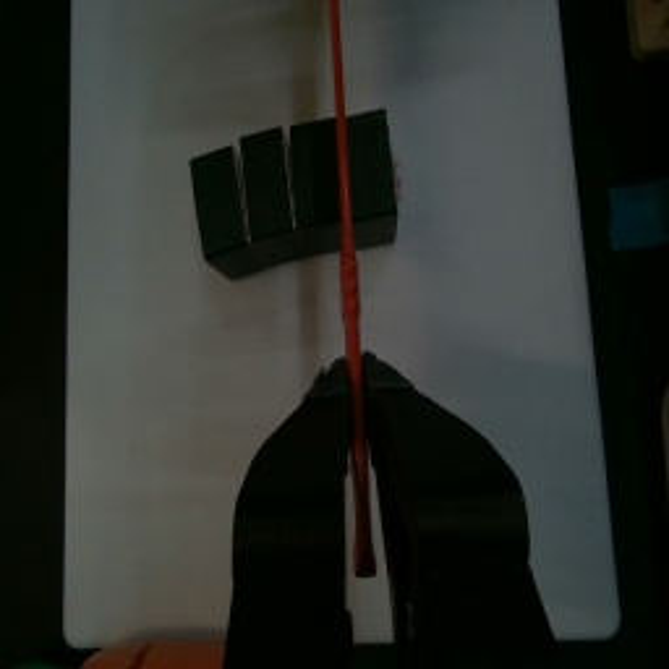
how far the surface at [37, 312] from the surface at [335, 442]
roughly 195 mm

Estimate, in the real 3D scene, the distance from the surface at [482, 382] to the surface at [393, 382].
roughly 88 mm

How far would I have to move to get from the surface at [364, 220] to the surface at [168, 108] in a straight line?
roughly 123 mm

